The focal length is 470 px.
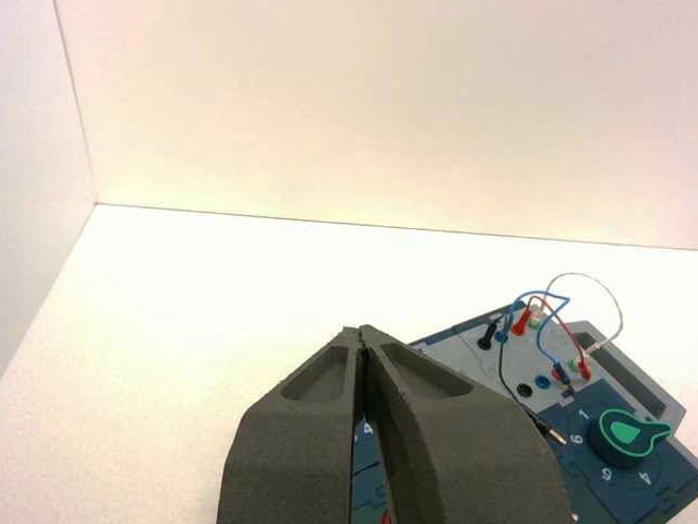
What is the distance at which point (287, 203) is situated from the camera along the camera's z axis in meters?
0.702

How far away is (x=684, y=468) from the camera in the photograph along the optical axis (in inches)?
15.89

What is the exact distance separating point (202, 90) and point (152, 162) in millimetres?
133

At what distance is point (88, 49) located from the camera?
54.8 centimetres

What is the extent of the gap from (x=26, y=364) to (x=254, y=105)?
397 mm

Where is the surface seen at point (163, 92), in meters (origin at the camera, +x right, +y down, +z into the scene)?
(-0.235, -0.215, 0.586)

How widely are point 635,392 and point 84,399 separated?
21.04 inches

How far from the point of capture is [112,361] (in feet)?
1.612

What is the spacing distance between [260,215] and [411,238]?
0.761ft

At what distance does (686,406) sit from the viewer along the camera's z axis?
55.5cm

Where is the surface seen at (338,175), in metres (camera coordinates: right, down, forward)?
(-0.015, -0.124, 0.675)

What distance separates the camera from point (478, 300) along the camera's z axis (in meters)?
0.638

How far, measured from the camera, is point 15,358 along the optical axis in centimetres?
47.7

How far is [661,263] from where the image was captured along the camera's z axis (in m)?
0.761

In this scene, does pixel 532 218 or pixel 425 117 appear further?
pixel 532 218

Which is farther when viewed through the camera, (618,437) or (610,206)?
(610,206)

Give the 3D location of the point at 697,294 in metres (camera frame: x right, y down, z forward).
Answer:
(0.513, 0.048, 0.714)

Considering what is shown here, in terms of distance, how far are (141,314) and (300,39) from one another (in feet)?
1.232

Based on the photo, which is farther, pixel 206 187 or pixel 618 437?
pixel 206 187

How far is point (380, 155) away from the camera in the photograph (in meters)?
0.660

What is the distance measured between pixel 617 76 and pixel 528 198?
19.1 centimetres

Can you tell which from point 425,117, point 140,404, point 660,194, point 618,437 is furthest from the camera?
point 660,194

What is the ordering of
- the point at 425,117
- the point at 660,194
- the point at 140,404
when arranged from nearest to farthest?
the point at 140,404 < the point at 425,117 < the point at 660,194
